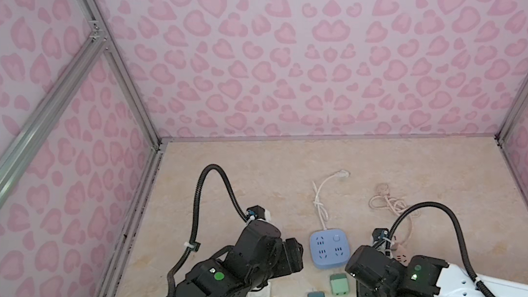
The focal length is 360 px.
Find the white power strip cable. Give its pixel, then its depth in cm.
(342, 174), 111.2 cm
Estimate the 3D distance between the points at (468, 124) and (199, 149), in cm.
91.1
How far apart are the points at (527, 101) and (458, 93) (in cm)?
20.8
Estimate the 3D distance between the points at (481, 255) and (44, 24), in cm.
116.2
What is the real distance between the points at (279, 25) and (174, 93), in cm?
40.1
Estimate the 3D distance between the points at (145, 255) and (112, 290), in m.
0.110
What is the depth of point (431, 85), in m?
1.113
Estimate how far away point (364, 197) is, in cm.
107.8
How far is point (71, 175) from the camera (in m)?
0.870
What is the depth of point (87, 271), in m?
0.924
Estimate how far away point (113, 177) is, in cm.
104.0
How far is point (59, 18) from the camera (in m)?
0.819
